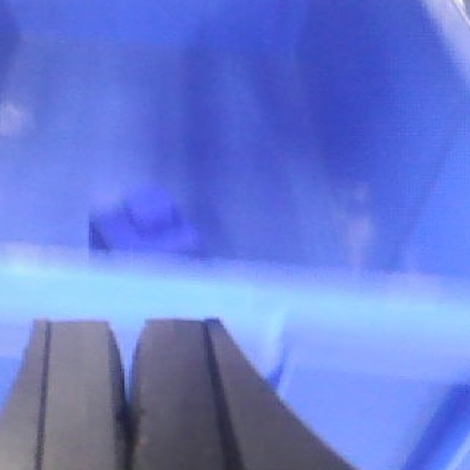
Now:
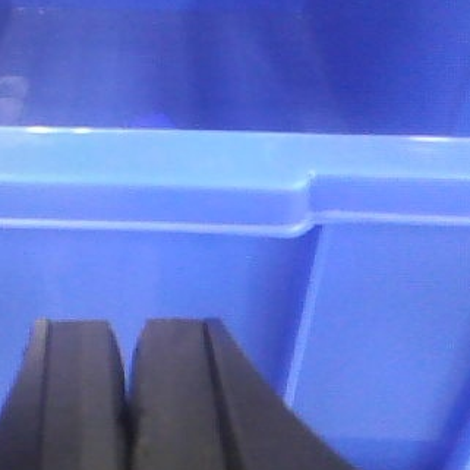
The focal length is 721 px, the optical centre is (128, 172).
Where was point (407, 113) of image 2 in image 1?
[380, 187]
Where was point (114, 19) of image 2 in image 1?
[117, 53]
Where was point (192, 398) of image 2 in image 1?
on the gripper
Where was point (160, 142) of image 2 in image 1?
[156, 274]
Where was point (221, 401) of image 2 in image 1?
on the gripper
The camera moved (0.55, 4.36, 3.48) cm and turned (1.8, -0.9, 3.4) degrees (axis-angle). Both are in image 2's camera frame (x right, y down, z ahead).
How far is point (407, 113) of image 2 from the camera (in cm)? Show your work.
Same point in image 1: (380, 187)
Lens distortion: small
With the camera's turn undone = (380, 187) rotated by (-1.8, 0.9, -3.4) degrees = (394, 194)
Parallax in y = 194 − 113 = 81 px
Pixels from centre = 194 − 172 = 22 px
Depth = (focal length × move down − pixels from centre × move ahead) ÷ parallax = (721 × 4.36 − 22 × 3.48) ÷ 81 = (3143.56 − 76.56) ÷ 81 = 3067 ÷ 81 = 37.9 cm
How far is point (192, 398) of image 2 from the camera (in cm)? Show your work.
Same point in image 1: it moves with the camera, so can't triangulate
Estimated depth ≈ 9.0 cm
